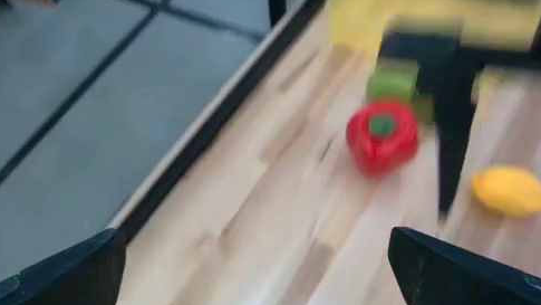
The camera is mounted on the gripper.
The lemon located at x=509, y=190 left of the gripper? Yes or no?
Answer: No
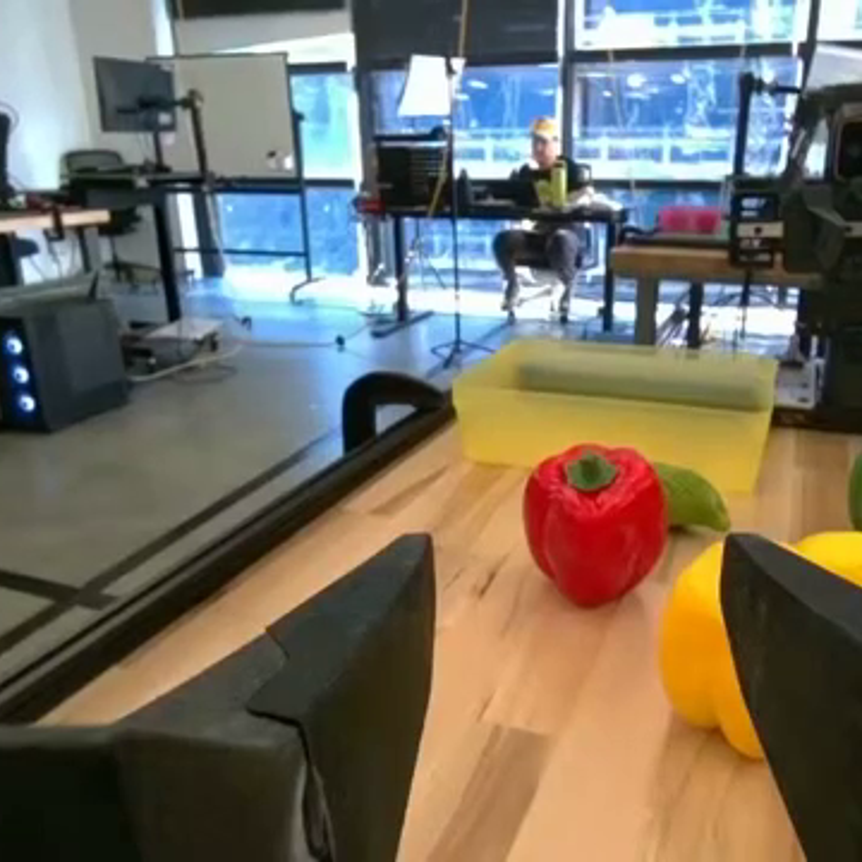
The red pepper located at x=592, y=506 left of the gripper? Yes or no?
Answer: No
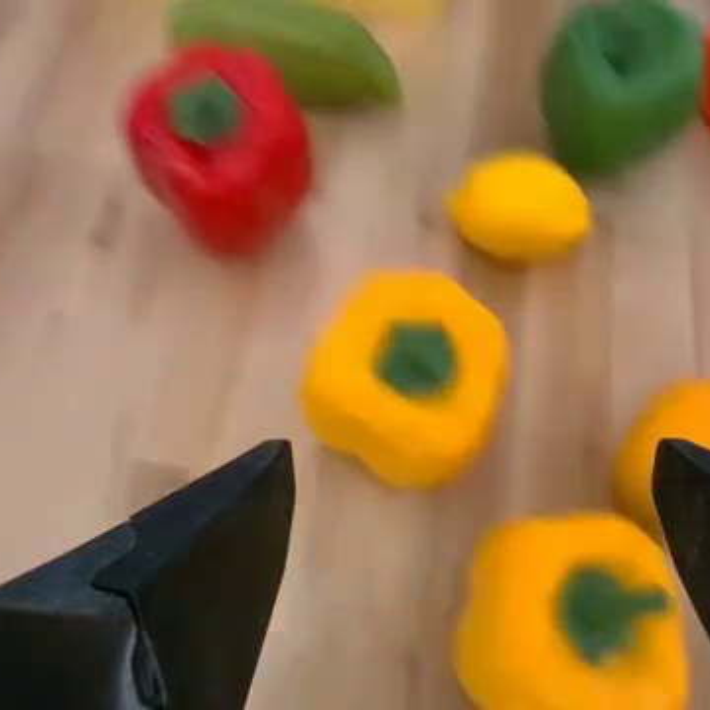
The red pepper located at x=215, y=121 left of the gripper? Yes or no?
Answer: Yes
